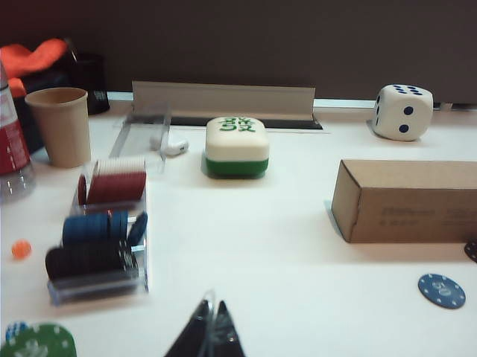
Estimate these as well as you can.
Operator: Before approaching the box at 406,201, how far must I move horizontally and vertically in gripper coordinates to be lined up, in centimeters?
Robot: 17 centimeters to the right, then 10 centimeters down
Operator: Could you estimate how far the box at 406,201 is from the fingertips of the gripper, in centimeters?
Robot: about 29 centimeters
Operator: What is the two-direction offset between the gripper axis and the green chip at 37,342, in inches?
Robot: 5 inches to the left, then 5 inches down
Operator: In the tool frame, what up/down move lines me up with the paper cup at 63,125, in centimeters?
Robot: 7 centimeters down
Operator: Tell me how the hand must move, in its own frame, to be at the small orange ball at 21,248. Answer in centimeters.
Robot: 20 centimeters to the left, then 13 centimeters down, then 18 centimeters forward
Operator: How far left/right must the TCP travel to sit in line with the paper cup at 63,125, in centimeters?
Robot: 23 centimeters to the left
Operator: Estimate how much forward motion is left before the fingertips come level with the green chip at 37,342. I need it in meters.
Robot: about 0.09 meters
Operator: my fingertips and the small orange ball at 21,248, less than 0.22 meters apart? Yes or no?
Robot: no
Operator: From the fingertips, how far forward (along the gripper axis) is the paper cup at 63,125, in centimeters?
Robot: about 36 centimeters
